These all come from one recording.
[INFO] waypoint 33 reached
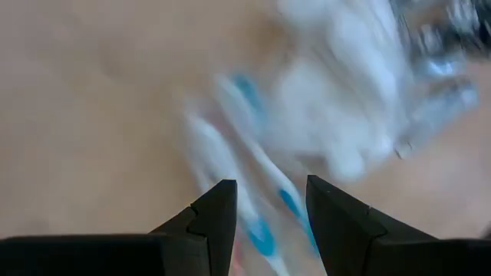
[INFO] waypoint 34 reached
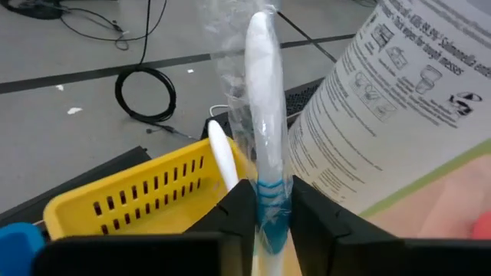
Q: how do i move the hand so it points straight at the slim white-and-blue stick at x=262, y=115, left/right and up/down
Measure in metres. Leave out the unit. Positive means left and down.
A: +0.004, -0.032
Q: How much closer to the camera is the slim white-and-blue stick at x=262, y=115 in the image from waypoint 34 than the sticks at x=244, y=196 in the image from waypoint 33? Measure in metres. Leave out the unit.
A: 0.074
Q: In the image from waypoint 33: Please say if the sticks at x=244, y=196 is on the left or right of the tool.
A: left
